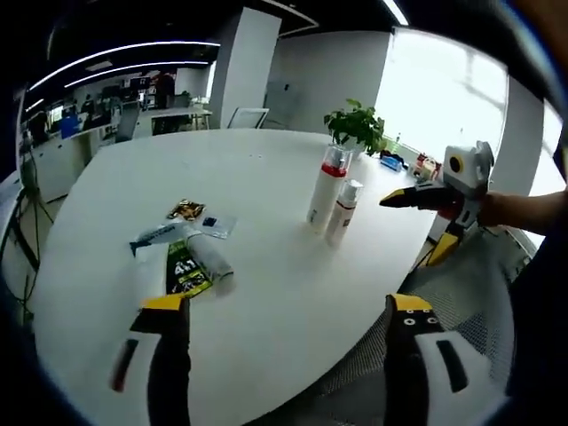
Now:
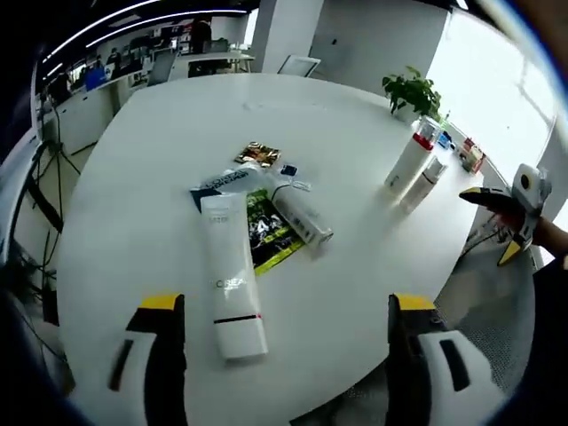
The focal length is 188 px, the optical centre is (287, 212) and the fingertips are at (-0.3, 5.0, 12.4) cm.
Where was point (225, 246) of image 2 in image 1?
[144, 287]
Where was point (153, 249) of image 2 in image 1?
[101, 288]
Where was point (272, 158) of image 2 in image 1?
[196, 212]
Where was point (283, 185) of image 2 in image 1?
[194, 235]
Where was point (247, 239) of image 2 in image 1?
[163, 281]
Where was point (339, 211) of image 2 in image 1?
[250, 252]
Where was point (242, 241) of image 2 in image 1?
[159, 283]
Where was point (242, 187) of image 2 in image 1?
[167, 239]
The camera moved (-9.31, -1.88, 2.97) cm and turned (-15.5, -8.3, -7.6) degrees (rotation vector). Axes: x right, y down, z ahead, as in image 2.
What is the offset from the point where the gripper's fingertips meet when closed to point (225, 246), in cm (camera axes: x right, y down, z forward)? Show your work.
Match in image 1: (144, 287)
Lens distortion: too large to triangulate
Depth by eye ≈ 18.3 cm
Right of the camera ≈ -6.4 cm
Down from the camera ≈ 3.4 cm
Offset = (right, down, depth) − fingertips = (-6.4, 3.4, 18.3) − (-0.3, 5.0, 12.4) = (-6.1, -1.6, 5.9) cm
Between the fingers? no
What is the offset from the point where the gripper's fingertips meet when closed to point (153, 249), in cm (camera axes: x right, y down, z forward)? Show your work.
Match in image 1: (101, 288)
Lens distortion: too large to triangulate
Depth by eye ≈ 17.7 cm
Right of the camera ≈ -15.7 cm
Down from the camera ≈ 4.4 cm
Offset = (right, down, depth) − fingertips = (-15.7, 4.4, 17.7) − (-0.3, 5.0, 12.4) = (-15.4, -0.6, 5.3) cm
Between the fingers? no
